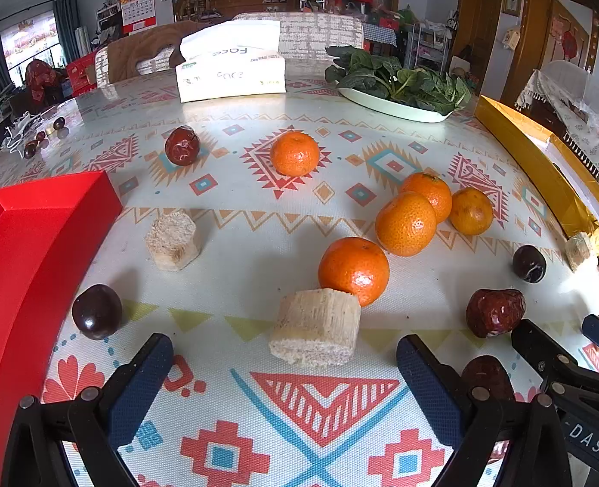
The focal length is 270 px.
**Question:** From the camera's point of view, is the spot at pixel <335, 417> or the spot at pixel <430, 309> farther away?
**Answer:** The spot at pixel <430, 309>.

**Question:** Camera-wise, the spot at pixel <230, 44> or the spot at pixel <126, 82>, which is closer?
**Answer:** The spot at pixel <230, 44>.

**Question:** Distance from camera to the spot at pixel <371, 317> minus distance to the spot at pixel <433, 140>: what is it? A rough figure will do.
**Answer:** -0.13 meters.

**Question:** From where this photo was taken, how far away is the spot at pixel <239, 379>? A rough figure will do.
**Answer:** 0.10 meters.

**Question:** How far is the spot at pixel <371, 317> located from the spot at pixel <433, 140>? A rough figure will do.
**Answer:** 0.23 meters.

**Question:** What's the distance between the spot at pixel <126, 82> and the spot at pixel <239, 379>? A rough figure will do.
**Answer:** 0.71 meters.

